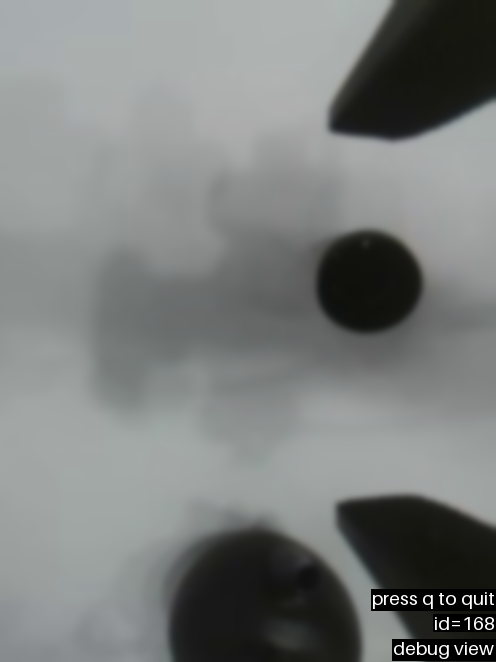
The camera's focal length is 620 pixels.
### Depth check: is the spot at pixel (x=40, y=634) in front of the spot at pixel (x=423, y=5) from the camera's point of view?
No.

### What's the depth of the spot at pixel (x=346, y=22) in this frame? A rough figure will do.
About 0.26 m.

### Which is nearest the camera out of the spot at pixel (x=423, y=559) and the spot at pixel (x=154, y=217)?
The spot at pixel (x=423, y=559).

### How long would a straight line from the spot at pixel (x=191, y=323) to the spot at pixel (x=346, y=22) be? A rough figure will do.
About 0.15 m.

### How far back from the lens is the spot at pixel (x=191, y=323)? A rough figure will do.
About 0.32 m.

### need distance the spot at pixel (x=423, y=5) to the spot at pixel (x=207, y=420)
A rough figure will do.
About 0.27 m.

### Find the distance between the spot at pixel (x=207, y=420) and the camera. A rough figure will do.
About 0.33 m.

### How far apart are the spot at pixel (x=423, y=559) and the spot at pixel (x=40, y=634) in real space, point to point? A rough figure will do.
About 0.38 m.

